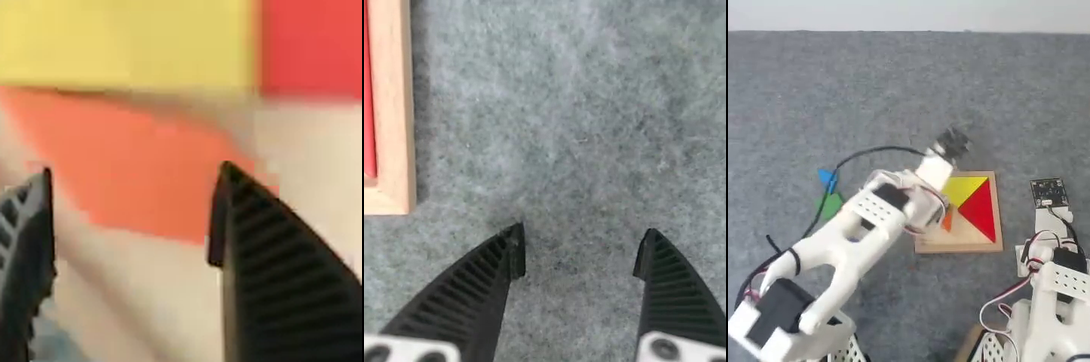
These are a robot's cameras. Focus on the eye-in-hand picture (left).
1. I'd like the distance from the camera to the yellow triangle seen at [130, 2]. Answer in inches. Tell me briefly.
The yellow triangle seen at [130, 2] is at a depth of 5.4in.
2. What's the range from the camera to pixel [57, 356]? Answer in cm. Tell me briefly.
From the viewpoint of this photo, pixel [57, 356] is 15.1cm away.
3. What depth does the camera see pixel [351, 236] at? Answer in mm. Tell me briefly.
Along the camera's viewing axis, pixel [351, 236] is 151mm out.
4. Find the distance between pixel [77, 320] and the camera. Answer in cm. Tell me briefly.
Measured from the camera, pixel [77, 320] is 14.7cm away.
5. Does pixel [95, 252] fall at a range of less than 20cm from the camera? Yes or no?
Yes
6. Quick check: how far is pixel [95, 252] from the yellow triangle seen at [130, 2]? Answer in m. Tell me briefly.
The distance from pixel [95, 252] to the yellow triangle seen at [130, 2] is 0.052m.
